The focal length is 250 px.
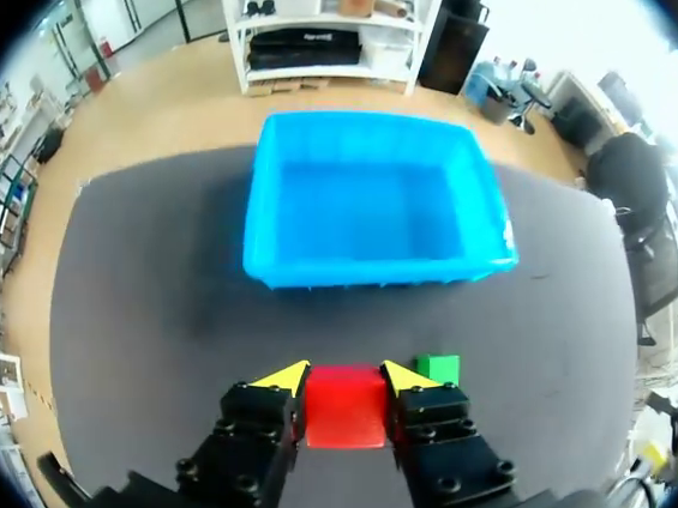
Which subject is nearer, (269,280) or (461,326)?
(269,280)

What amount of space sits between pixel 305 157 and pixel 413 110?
1.46m

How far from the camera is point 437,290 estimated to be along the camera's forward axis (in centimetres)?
24.4

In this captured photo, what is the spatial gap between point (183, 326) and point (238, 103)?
1641 millimetres

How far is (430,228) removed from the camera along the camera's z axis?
26.5cm

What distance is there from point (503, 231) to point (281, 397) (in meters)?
0.22

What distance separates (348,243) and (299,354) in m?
0.12

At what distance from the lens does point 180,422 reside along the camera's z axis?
175 millimetres

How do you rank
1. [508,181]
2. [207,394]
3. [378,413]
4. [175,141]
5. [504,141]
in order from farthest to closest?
[504,141]
[175,141]
[508,181]
[207,394]
[378,413]

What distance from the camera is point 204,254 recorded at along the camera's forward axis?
0.25 meters

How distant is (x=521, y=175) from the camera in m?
0.32

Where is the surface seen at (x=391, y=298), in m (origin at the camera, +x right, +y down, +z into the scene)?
(0.051, 0.043, 0.238)

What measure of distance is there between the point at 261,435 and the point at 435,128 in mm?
292

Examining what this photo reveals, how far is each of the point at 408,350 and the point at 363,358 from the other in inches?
1.77

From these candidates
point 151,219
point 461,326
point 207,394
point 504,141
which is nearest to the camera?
point 207,394

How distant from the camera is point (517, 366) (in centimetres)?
21.8

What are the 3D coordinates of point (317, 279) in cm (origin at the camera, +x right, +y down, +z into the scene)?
(-1.7, 2.1, 20.1)

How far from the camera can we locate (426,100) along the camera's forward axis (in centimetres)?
144.4

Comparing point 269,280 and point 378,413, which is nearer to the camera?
point 378,413

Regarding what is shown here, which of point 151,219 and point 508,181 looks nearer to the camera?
point 151,219

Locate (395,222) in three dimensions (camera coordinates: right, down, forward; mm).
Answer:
(60, -34, 265)

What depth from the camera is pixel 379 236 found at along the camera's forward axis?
0.844 ft

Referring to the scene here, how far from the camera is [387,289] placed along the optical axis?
241 mm
